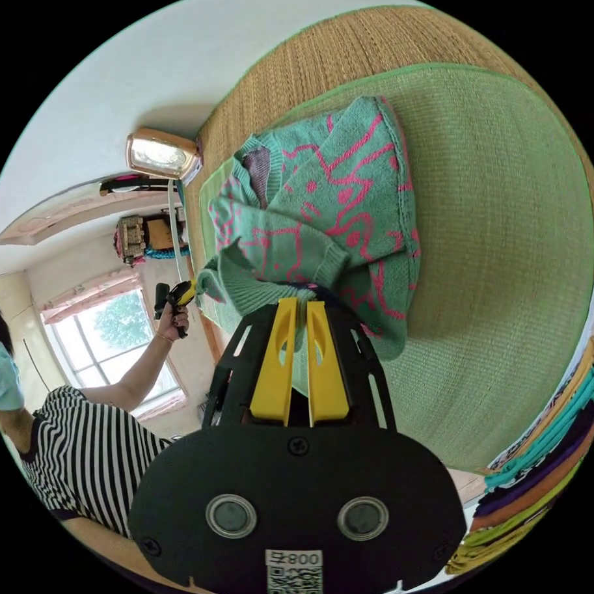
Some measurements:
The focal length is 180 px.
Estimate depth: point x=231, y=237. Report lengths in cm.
49.3

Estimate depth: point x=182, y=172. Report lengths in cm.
68.5

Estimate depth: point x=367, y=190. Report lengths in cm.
19.5

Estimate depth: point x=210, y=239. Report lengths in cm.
66.9

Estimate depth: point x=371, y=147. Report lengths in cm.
16.9

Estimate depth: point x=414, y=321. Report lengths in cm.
22.1

